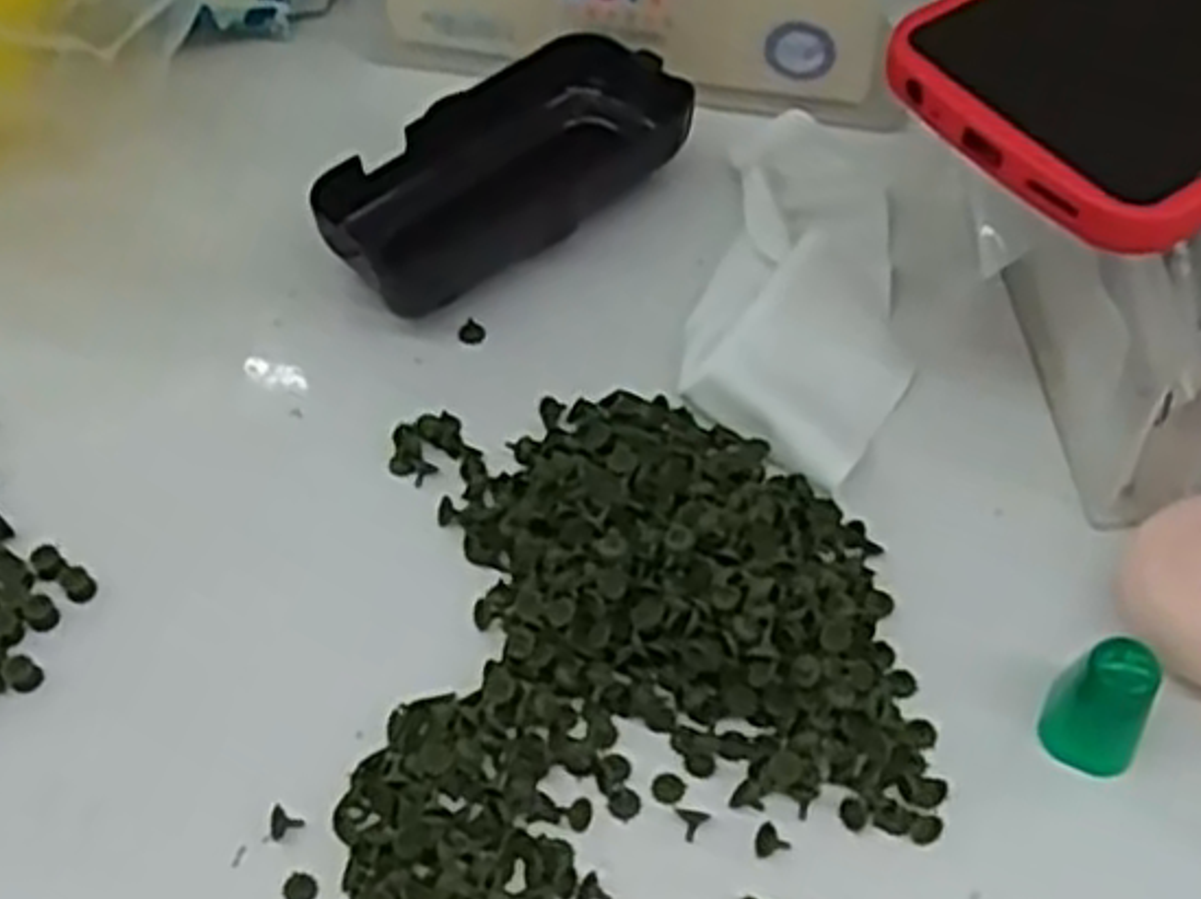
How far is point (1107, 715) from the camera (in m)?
0.285
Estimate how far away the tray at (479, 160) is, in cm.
39.7
